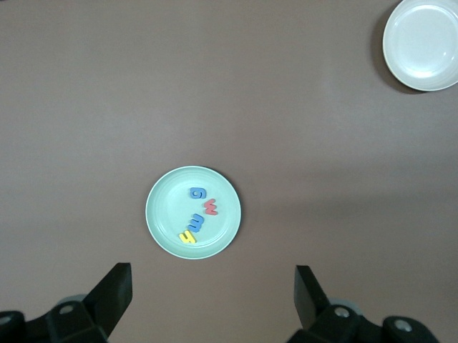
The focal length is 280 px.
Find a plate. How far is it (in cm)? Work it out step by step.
Location: (193, 211)
Edge pixels: (145, 212), (240, 212)
Size in the image = 240 - 145 = 95 px
Actual size: about 19.9 cm
Depth = focal length * actual size / size in the image = 280 * 19.9 / 95 = 58.7 cm
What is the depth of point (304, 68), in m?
0.578
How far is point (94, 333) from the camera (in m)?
0.092
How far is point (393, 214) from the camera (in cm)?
60.9
